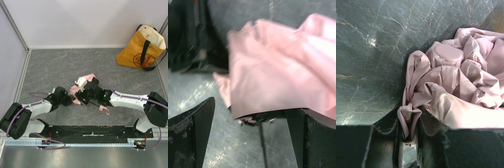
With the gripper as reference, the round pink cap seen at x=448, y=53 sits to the right.
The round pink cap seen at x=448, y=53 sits 11.9 cm from the camera.
